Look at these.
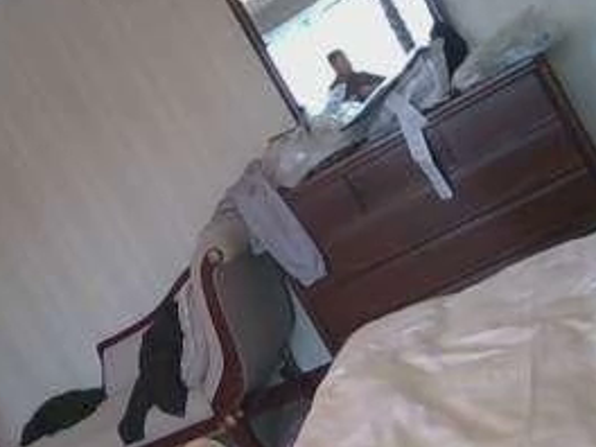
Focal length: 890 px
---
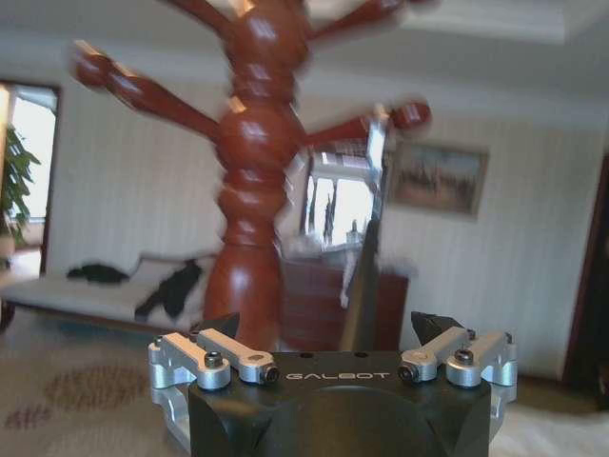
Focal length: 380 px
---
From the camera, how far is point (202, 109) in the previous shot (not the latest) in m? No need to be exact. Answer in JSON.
{"result_m": 3.9}
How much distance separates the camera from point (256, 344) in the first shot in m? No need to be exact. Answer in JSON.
{"result_m": 3.5}
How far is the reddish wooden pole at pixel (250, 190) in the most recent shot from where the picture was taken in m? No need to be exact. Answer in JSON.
{"result_m": 0.3}
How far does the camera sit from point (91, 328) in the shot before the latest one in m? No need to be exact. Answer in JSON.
{"result_m": 4.3}
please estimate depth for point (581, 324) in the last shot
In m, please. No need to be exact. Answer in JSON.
{"result_m": 3.2}
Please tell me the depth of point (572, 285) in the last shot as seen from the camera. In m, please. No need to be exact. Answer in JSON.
{"result_m": 3.3}
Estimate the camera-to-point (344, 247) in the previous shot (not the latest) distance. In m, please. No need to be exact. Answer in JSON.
{"result_m": 3.4}
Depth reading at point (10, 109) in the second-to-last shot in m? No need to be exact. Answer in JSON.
{"result_m": 4.1}
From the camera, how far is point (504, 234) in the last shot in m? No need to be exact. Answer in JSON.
{"result_m": 3.3}
